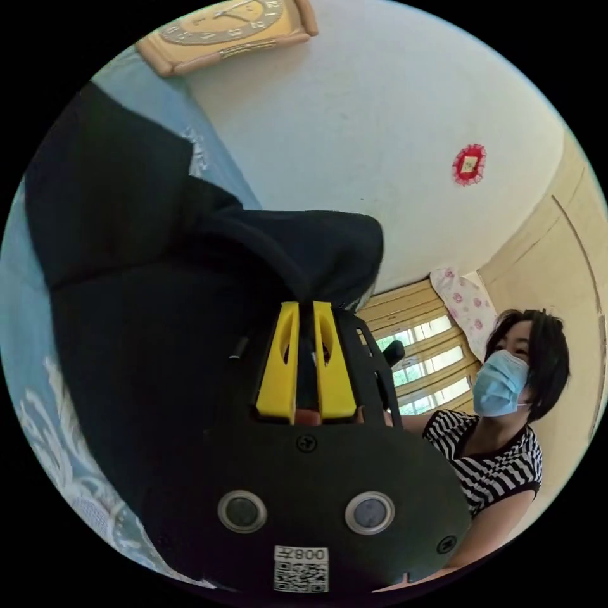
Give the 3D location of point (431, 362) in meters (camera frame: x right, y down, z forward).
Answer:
(1.606, 0.668, 1.931)

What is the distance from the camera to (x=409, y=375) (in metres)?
1.990

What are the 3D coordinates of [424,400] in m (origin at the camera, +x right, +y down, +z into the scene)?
(1.507, 1.154, 1.836)

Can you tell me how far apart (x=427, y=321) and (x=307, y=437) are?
2550mm

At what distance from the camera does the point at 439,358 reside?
6.258 feet

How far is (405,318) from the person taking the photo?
84.39 inches

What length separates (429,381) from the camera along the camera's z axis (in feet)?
6.162

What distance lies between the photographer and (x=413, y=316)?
211.8 cm

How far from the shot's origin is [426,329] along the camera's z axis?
80.74 inches

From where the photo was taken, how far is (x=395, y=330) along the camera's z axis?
2.158m

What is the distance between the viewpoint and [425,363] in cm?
195.9

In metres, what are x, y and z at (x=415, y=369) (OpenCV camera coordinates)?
(1.391, 0.753, 1.982)

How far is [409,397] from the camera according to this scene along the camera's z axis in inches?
75.26
